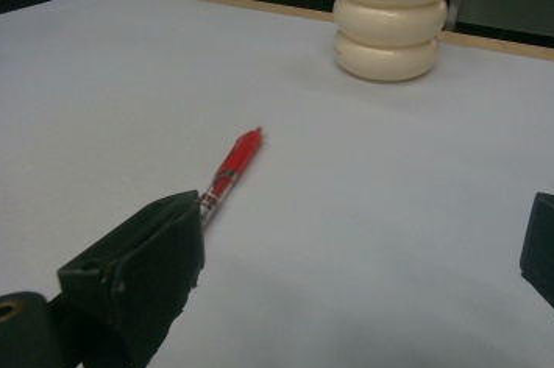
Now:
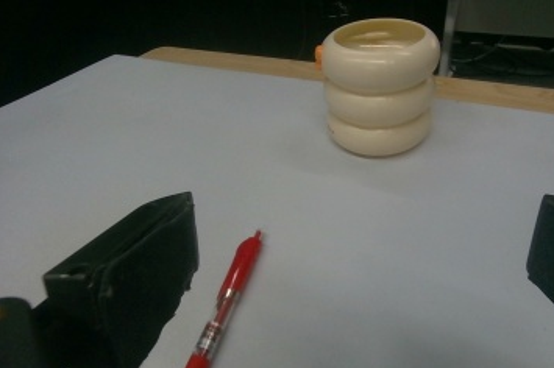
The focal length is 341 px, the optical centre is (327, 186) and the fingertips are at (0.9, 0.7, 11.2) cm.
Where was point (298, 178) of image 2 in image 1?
[301, 93]
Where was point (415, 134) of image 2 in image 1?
[422, 61]
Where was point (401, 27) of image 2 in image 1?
out of view
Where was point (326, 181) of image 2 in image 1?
[330, 98]
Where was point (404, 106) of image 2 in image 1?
[414, 26]
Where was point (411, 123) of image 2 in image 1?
[419, 48]
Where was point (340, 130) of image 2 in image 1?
[348, 50]
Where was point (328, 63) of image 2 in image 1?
out of view
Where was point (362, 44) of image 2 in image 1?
out of view
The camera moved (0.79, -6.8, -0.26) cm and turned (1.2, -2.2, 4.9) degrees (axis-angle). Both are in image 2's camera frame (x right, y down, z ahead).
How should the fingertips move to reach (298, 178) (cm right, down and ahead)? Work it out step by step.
Match in image 1: (301, 93)
Lens distortion: small
With the camera's turn undone = (301, 93) rotated by (-1.2, 2.2, -4.9) degrees = (307, 103)
Parallax in y = 103 - 178 = -75 px
Pixels from centre = 103 - 186 = -83 px
Depth = (focal length · move down - pixels from centre · move ahead) / parallax = (341 · (-6.8) - (-83) · (-0.26)) / (-75) = (-2318.8 - 21.58) / (-75) = -2340.38 / (-75) = 31.2 cm
Right of the camera = (x - centre x) · depth / focal length = (298 - 327) · 31.2 / 341 = -2.7 cm
Down from the camera = (y - centre y) · depth / focal length = (178 - 186) · 31.2 / 341 = -0.7 cm
From the fingertips = (right, down, depth) - fingertips = (-2.7, -0.7, 31.2) - (0.9, 0.7, 11.2) = (-3.6, -1.4, 20.0) cm
Between the fingers? no
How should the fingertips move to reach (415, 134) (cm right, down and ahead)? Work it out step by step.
Match in image 1: (422, 61)
Lens distortion: small
With the camera's turn undone = (422, 61) rotated by (-1.2, 2.2, -4.9) degrees = (425, 60)
Parallax in y = 60 - 134 = -74 px
Pixels from centre = 60 - 186 = -126 px
Depth = (focal length · move down - pixels from centre · move ahead) / parallax = (341 · (-6.8) - (-126) · (-0.26)) / (-74) = (-2318.8 - 32.76) / (-74) = -2351.56 / (-74) = 31.8 cm
Right of the camera = (x - centre x) · depth / focal length = (415 - 327) · 31.8 / 341 = 8.2 cm
Down from the camera = (y - centre y) · depth / focal length = (134 - 186) · 31.8 / 341 = -4.8 cm
From the fingertips = (right, down, depth) - fingertips = (8.2, -4.8, 31.8) - (0.9, 0.7, 11.2) = (7.3, -5.5, 20.6) cm
Between the fingers? no
